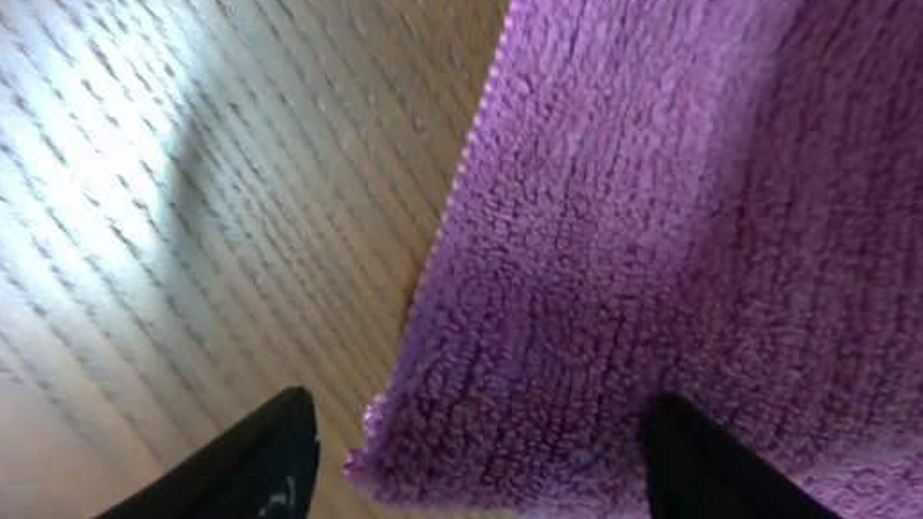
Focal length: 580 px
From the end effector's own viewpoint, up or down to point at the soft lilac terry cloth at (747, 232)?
Up

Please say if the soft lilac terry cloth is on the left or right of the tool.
Right

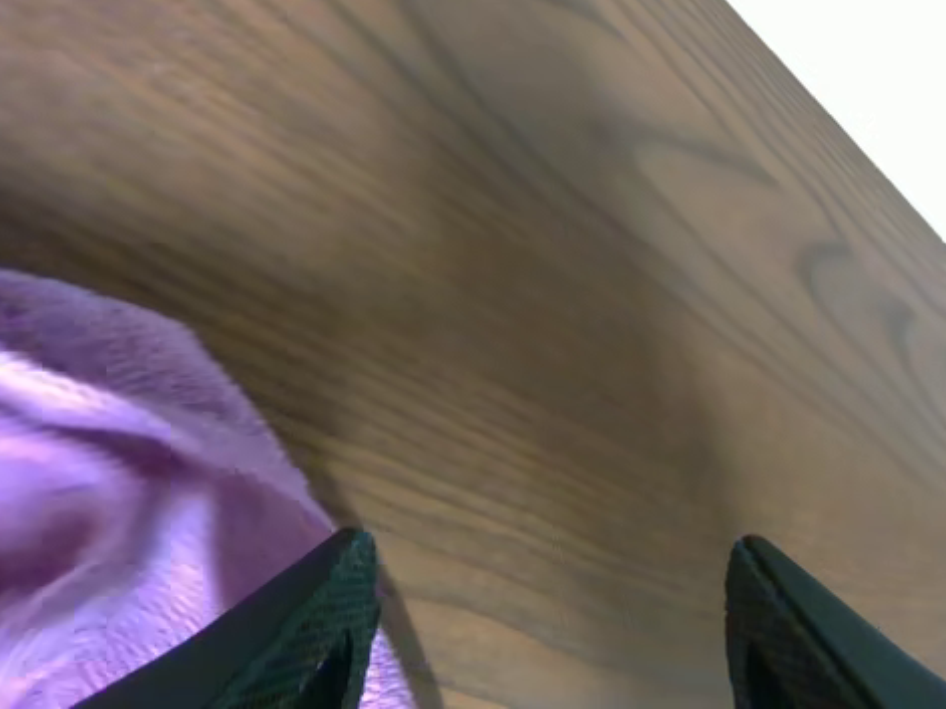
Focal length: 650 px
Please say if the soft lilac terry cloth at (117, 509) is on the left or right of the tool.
Left

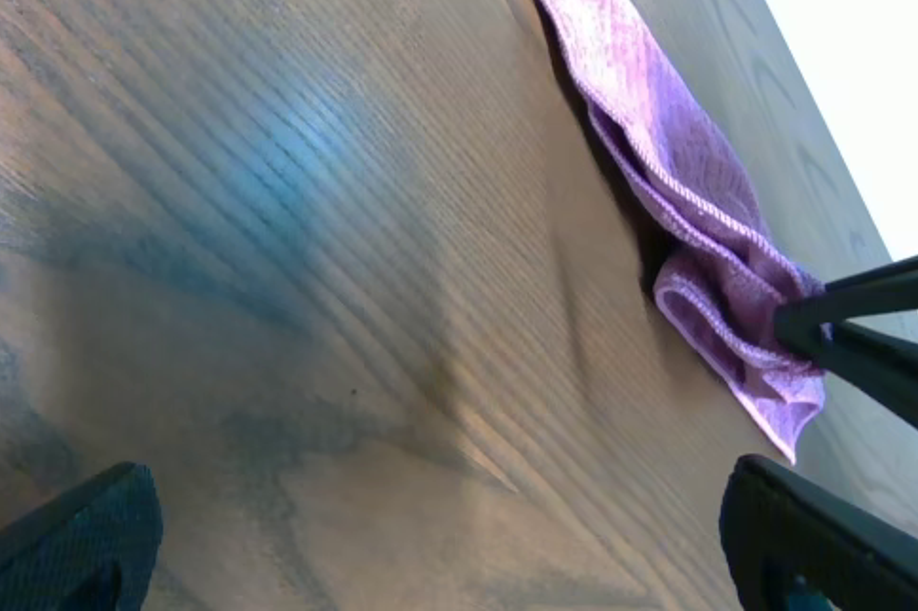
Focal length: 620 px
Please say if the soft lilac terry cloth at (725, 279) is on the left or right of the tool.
Right

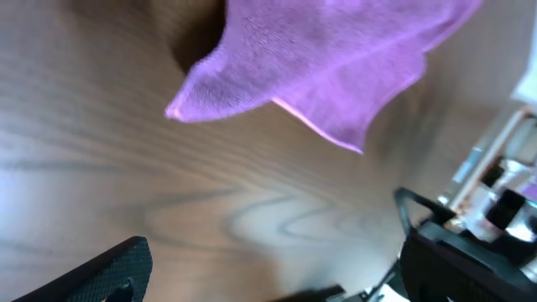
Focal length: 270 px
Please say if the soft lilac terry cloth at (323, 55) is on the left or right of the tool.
Right

